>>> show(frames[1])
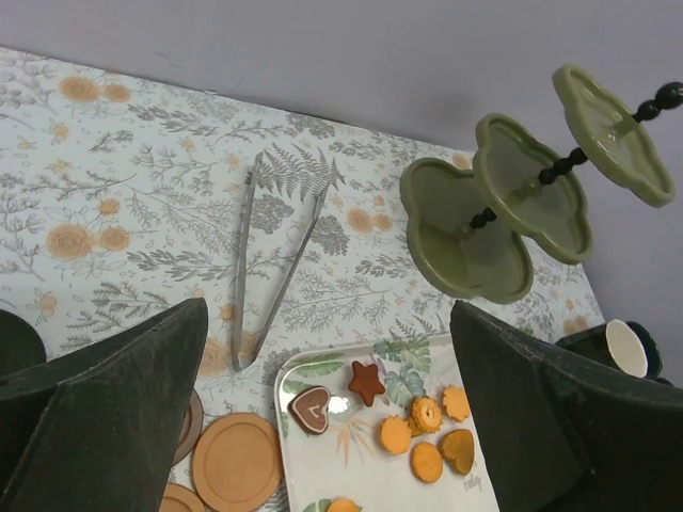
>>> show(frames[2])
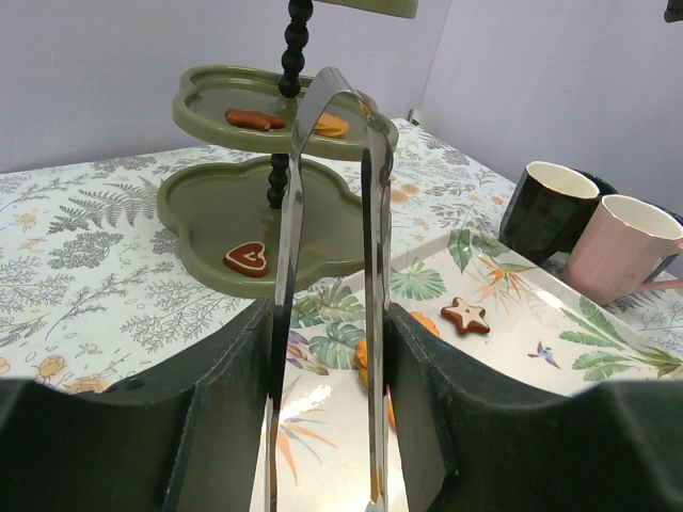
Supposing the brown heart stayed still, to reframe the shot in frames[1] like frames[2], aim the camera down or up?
down
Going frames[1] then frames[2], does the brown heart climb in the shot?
yes
